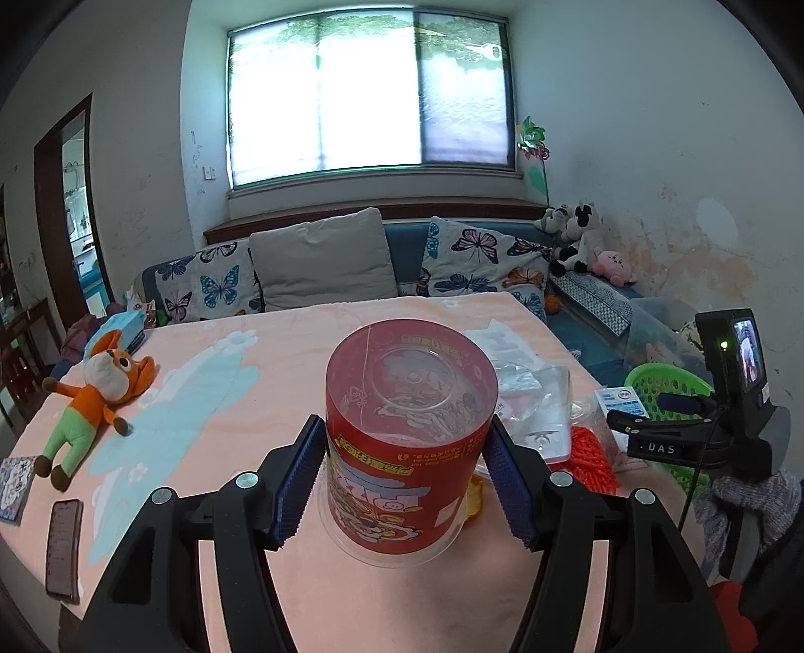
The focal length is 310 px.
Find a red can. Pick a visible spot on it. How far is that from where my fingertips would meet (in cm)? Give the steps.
Where the fingertips would meet: pixel (401, 422), depth ≈ 13.1 cm
Red can: pixel (411, 389), depth ≈ 9.2 cm
Ahead = object depth − fingertip depth = 9.2 − 13.1 = -3.9 cm
Right of the fingertips ≈ 0.3 cm
Down from the fingertips ≈ -2.1 cm
Distance = √(ahead² + right² + down²) = √((-3.9)² + 0.3² + (-2.1)²) = 4.4 cm
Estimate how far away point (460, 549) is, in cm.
22.1
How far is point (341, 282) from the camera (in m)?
1.232
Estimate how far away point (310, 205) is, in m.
1.838
